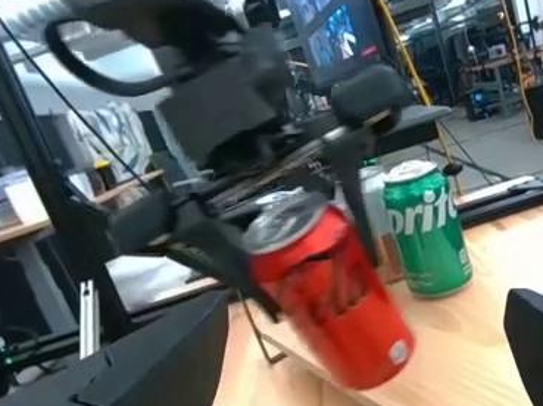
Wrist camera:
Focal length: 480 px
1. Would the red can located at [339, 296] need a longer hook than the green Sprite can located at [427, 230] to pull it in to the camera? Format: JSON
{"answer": "no"}
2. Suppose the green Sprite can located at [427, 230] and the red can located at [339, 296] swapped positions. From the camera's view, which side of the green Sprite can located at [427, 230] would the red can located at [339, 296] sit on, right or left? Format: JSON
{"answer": "right"}
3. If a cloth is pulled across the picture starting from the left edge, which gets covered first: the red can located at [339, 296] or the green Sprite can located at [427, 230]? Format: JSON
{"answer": "the red can"}
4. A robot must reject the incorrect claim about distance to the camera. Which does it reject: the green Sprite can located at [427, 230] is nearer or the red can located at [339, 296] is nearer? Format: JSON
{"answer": "the green Sprite can is nearer"}
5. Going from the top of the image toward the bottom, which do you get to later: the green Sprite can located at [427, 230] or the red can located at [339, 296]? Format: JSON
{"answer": "the red can"}
